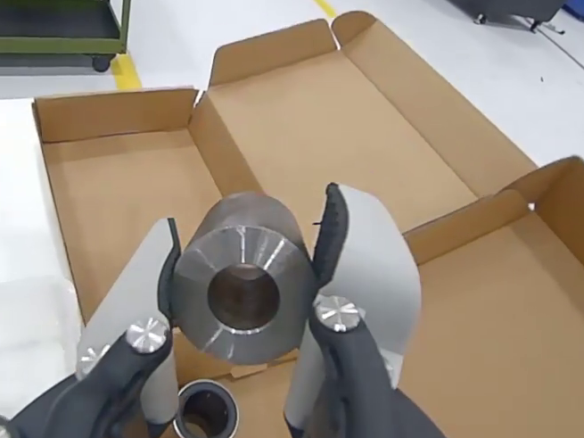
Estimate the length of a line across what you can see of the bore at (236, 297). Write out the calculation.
Physical size ~ 1.9 cm
Edge pixels: (207, 297), (279, 297)
Size in the image = 279 - 207 = 72 px
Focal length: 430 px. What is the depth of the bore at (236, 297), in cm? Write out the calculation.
Depth = focal length * physical size / size in the image = 430 * 1.9 / 72 = 11.3 cm
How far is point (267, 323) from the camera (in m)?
0.11
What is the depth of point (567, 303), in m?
0.30
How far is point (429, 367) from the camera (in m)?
0.32
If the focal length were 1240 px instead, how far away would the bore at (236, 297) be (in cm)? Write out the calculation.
Depth = focal length * physical size / size in the image = 1240 * 1.9 / 72 = 32.7 cm
